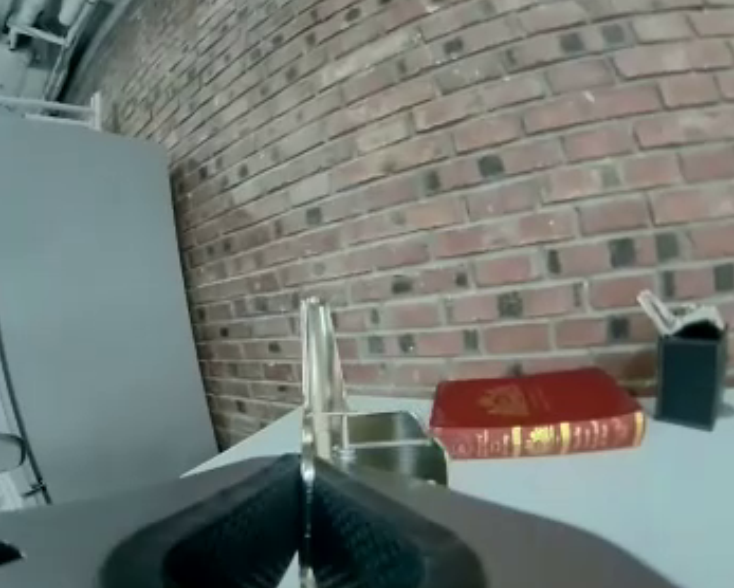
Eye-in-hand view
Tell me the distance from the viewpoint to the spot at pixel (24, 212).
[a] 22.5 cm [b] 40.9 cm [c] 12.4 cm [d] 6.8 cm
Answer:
b
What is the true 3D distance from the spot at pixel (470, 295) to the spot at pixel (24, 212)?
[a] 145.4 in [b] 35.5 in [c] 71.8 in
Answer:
b
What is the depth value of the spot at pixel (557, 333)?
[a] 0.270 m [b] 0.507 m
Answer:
b
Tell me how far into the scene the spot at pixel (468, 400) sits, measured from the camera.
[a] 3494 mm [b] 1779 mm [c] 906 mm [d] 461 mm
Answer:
d
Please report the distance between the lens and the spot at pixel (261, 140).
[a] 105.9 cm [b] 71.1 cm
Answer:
b
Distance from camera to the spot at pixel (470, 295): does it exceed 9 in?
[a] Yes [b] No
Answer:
a
